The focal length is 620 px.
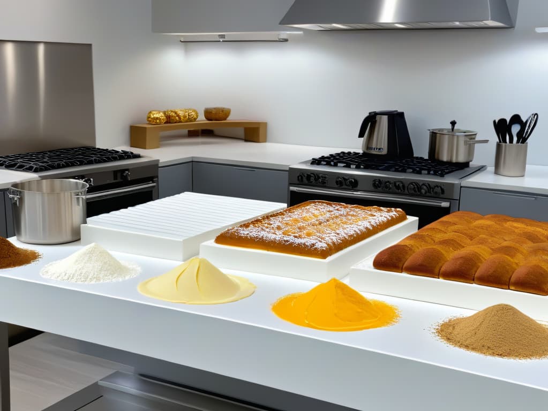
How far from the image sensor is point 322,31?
442 cm

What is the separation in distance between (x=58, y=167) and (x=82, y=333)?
192 centimetres

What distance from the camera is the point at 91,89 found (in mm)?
4153

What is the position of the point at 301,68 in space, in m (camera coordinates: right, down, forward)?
(0.21, -1.01, 4.55)

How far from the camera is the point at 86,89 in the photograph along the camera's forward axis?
4.12 meters

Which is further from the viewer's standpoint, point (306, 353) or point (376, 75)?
point (376, 75)

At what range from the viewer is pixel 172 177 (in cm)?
391

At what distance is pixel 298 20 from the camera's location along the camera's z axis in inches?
148

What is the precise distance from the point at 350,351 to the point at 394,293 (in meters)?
0.33

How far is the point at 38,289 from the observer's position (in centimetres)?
155

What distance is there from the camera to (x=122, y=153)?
3727 mm

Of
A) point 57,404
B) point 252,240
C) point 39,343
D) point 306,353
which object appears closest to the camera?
point 306,353

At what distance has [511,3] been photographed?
368 centimetres

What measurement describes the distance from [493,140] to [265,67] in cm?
175

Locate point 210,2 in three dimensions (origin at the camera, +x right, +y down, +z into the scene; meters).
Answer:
(-0.46, -1.46, 4.46)

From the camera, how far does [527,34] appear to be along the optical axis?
374 cm

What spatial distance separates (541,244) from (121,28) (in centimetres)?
352

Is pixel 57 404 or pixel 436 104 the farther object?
pixel 436 104

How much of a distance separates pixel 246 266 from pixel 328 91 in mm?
3003

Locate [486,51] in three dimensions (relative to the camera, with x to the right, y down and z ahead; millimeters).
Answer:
(1344, -977, 3904)

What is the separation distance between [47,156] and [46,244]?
72.9 inches

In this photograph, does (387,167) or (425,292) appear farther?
(387,167)

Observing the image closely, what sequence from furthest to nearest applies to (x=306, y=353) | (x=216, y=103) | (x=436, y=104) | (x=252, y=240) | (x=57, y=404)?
(x=216, y=103) → (x=436, y=104) → (x=57, y=404) → (x=252, y=240) → (x=306, y=353)
